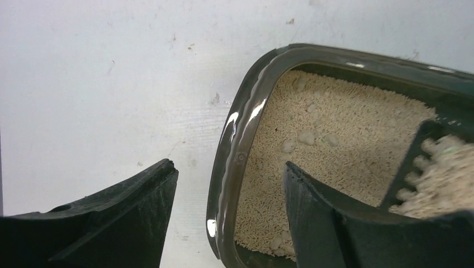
<question>Which side border of the image, left or right, has more space between it and the litter box at 438,86? Return JSON.</question>
<answer>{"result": "left"}</answer>
<question>If a hand at the photo's centre retreats from the litter box at 438,86, does it go left or right? Return JSON.</question>
<answer>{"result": "left"}</answer>
<question>Assuming x increases rightward, does the black slotted scoop at 433,130 have a larger x-coordinate than the image's centre pixel? Return JSON.</question>
<answer>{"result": "yes"}</answer>
